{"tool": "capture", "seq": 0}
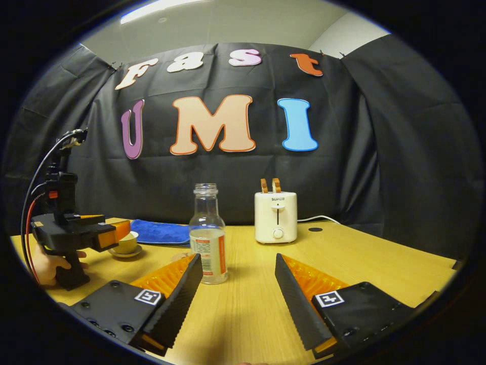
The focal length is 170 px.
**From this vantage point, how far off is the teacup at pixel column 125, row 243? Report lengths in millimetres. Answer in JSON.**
{"result_mm": 284}

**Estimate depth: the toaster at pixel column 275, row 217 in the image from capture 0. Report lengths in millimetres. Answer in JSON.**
{"result_mm": 450}

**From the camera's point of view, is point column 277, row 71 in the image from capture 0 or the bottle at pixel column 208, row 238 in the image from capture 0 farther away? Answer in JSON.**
{"result": "point column 277, row 71 in the image from capture 0"}

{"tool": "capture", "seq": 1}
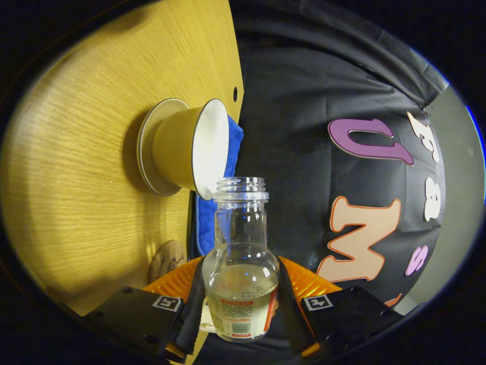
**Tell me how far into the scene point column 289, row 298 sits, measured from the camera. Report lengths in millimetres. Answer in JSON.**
{"result_mm": 71}

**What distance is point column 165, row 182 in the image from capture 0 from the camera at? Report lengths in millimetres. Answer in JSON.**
{"result_mm": 683}

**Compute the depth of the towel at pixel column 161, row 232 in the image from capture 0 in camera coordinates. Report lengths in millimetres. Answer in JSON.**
{"result_mm": 464}

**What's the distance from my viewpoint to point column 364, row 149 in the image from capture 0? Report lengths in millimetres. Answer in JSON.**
{"result_mm": 635}

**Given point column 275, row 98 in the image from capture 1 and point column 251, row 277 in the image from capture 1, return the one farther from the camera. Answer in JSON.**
{"result": "point column 275, row 98 in the image from capture 1"}

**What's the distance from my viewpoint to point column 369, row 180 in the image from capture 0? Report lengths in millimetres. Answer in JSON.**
{"result_mm": 638}

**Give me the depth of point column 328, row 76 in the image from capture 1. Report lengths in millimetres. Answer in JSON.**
{"result_mm": 520}

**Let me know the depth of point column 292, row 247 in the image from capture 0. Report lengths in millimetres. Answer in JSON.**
{"result_mm": 424}

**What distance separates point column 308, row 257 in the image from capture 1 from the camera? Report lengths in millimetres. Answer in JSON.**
{"result_mm": 433}

